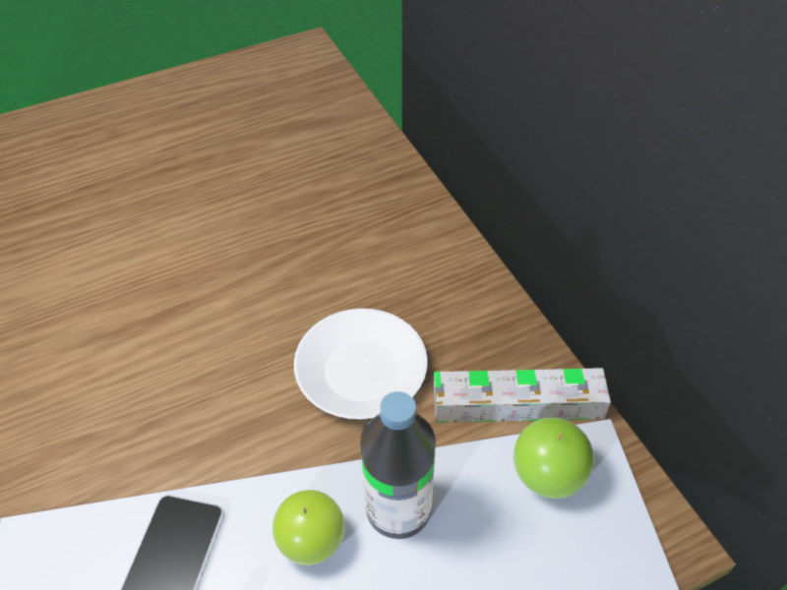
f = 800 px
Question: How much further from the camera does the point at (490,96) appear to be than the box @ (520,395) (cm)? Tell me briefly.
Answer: 39.4 cm behind.

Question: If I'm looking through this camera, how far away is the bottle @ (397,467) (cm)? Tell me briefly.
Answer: 69.1 cm.

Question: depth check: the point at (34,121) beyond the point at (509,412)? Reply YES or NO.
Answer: YES

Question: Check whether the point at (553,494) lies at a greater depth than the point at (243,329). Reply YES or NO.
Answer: NO

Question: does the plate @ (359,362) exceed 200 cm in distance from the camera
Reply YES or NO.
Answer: NO

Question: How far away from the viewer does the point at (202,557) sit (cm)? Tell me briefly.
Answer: 78.4 cm or so.

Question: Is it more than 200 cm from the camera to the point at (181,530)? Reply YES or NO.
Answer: NO

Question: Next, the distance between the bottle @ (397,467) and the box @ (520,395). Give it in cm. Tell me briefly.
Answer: Somewhere around 22.5 cm.

